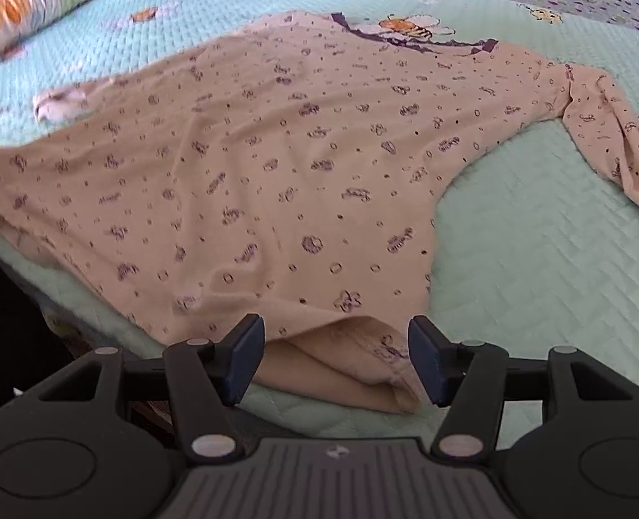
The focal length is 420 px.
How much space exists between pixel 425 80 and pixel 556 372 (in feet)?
1.34

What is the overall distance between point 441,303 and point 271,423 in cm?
11.0

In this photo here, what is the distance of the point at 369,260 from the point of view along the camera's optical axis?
0.23 meters

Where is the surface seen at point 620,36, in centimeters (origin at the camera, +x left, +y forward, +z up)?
(-61.9, 60.7, 44.7)

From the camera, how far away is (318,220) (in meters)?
0.26

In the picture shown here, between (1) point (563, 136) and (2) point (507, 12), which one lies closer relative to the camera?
(1) point (563, 136)

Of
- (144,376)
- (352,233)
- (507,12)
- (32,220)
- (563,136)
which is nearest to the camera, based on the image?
(144,376)

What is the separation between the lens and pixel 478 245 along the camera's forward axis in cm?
25.0

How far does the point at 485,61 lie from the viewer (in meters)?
0.45

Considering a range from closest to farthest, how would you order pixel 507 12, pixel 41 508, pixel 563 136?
pixel 41 508 → pixel 563 136 → pixel 507 12

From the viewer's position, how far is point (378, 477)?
5.3 centimetres

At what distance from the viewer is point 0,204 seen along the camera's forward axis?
289 millimetres

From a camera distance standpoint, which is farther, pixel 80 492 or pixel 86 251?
pixel 86 251

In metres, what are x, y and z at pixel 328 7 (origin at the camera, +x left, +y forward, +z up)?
(-0.012, 0.668, 0.458)

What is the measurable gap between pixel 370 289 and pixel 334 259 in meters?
0.03

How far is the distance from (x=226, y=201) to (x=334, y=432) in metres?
0.17

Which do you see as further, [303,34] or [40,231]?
[303,34]

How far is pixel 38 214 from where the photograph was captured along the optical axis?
28.4cm

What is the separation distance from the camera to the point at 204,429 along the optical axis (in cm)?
6.4

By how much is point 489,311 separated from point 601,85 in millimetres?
340

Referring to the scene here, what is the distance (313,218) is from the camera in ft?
0.85

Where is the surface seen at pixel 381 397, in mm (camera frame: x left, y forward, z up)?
(-28, 187, -65)

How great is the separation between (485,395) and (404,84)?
392 millimetres
